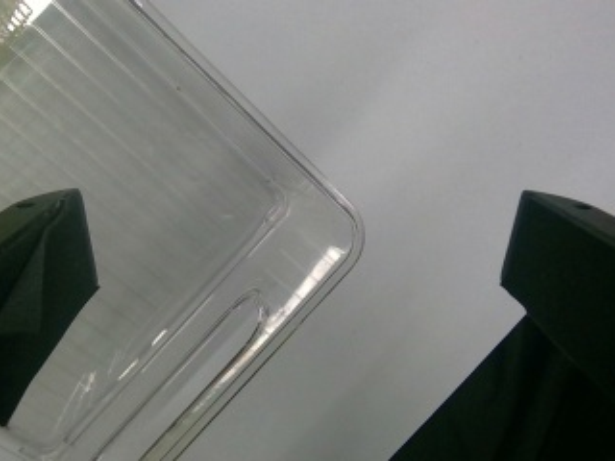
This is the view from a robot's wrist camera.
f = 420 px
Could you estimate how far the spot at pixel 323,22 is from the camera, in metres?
0.188 metres
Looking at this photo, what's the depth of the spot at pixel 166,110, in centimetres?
15.9 centimetres
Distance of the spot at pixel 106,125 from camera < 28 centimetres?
yes
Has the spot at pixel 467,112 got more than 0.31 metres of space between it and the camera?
no
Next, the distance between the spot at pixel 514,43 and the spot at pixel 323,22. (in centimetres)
11.5 centimetres
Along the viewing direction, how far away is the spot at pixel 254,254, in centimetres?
17.0 centimetres
